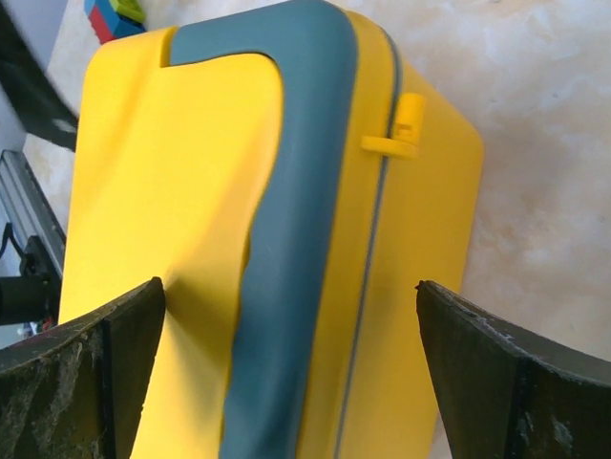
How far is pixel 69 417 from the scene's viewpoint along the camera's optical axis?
84 mm

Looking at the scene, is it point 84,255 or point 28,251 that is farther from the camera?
point 28,251

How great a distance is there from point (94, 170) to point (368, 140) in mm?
130

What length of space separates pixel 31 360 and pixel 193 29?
11.7 centimetres

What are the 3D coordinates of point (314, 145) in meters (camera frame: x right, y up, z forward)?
(0.002, 0.022, 0.110)

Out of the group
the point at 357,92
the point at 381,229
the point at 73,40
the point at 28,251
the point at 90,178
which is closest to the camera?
the point at 357,92

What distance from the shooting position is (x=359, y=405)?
0.140m

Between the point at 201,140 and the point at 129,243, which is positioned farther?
the point at 129,243

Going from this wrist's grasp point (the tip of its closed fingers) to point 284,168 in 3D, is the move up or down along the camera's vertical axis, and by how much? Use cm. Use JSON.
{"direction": "up", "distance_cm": 3.8}

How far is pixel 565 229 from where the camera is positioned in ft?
0.673

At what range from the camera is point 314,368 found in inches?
4.56

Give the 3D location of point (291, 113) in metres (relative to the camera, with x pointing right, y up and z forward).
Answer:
(-0.004, 0.032, 0.113)

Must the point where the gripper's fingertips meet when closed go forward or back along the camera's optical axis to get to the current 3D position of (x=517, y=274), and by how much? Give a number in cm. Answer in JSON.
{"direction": "forward", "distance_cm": 6.9}

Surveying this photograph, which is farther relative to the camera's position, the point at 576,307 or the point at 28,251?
the point at 28,251

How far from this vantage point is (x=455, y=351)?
11.4cm

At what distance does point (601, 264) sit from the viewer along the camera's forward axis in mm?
196

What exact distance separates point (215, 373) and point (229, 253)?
38 mm

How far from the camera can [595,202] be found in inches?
7.82

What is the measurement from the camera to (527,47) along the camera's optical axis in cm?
21.8

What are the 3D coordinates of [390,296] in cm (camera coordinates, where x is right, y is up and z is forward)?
(3.0, -2.4, 14.6)

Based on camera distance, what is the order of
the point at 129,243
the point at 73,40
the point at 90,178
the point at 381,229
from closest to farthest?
the point at 381,229 < the point at 129,243 < the point at 90,178 < the point at 73,40

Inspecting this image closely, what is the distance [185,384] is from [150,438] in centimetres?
3.3

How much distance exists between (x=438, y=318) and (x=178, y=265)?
0.087 metres

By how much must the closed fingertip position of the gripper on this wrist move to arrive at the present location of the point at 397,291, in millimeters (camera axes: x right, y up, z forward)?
(38, -1, 1)

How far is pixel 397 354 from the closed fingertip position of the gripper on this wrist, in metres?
0.050

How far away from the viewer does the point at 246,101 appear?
4.89 inches

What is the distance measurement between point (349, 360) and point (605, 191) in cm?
15.7
